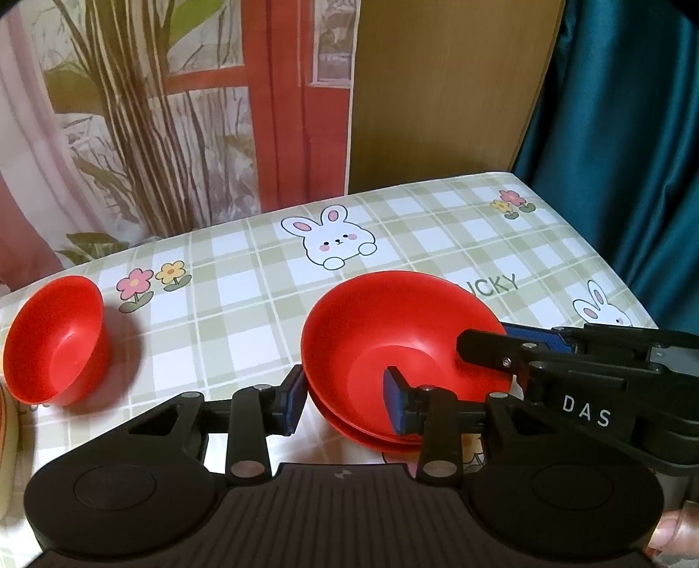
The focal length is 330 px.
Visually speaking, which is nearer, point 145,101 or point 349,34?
point 145,101

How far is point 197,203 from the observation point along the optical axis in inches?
13.83

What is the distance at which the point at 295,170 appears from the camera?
0.359m

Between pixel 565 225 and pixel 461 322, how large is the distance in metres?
0.332

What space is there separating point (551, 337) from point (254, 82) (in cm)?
32.1

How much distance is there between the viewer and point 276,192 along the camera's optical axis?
37.7 cm

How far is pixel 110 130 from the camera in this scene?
22.7 centimetres

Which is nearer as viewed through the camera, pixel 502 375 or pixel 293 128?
pixel 502 375

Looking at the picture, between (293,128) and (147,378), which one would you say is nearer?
(147,378)

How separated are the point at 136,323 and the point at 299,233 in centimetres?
18.5

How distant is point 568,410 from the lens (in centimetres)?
9.2

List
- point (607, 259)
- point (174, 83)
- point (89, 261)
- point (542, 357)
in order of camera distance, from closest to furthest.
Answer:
point (542, 357) → point (174, 83) → point (89, 261) → point (607, 259)

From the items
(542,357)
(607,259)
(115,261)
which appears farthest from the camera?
(607,259)

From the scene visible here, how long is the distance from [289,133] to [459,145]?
11.00 inches

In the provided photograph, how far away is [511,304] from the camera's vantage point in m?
0.289

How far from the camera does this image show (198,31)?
193 millimetres

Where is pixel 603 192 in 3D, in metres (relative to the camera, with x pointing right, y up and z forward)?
(0.407, 0.159, 0.371)

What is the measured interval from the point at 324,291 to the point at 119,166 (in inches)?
10.05

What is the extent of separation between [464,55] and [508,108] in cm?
11.3

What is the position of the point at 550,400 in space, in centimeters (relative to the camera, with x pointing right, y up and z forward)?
(7.9, -4.0, 10.2)

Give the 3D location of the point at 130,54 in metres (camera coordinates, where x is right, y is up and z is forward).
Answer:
(-0.184, 0.208, 0.178)

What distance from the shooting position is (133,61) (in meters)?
0.186

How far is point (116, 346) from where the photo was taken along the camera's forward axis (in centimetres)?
23.4
